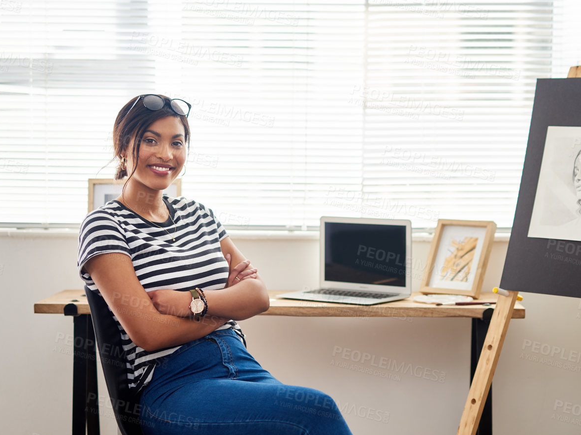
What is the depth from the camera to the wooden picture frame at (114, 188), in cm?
211.3
